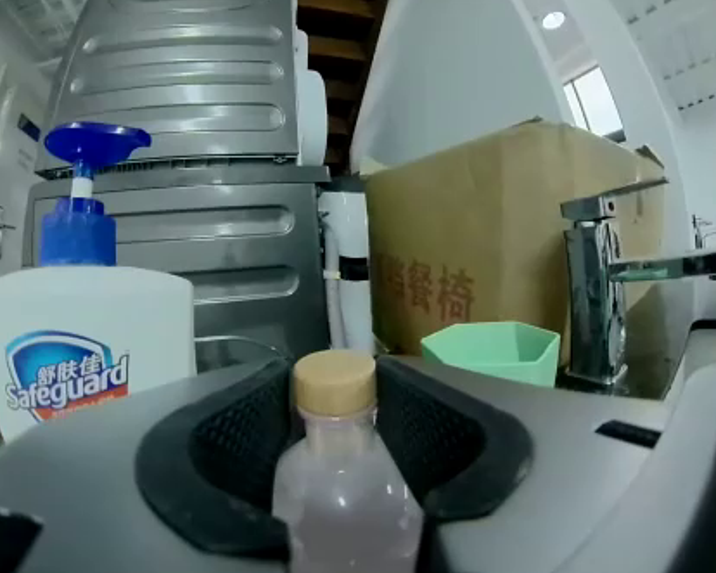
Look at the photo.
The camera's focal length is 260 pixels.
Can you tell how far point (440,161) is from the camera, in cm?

approx. 38.0 cm

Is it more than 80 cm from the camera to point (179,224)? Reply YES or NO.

NO

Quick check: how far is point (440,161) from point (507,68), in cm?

approx. 79.8 cm

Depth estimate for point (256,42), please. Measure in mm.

approx. 325 mm

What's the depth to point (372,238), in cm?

approx. 65.2 cm

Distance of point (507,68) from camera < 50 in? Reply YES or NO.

YES

